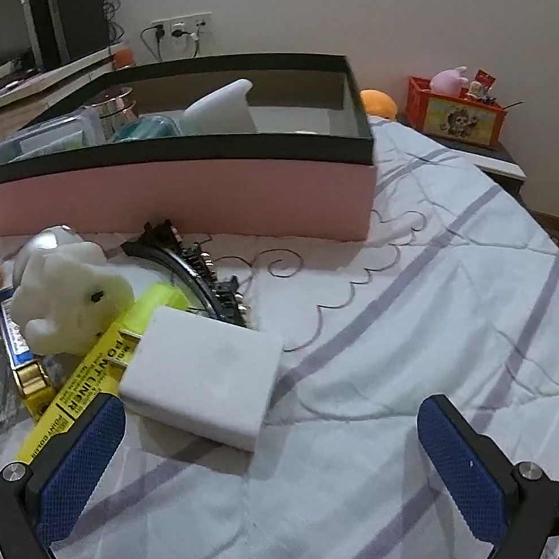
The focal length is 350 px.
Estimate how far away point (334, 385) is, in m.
0.13
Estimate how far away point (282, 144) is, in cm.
15.0
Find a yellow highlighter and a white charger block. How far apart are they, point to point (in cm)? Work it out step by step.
Yellow highlighter: at (97, 374), depth: about 12.5 cm
White charger block: at (201, 376), depth: about 11.2 cm
Difference in the image plane: about 4.6 cm
Depth difference = 12.5 - 11.2 = 1.3 cm
Distance = sqrt(difference in the image plane^2 + depth difference^2) = sqrt(4.6^2 + 1.3^2) = 4.8 cm
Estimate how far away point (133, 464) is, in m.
0.11
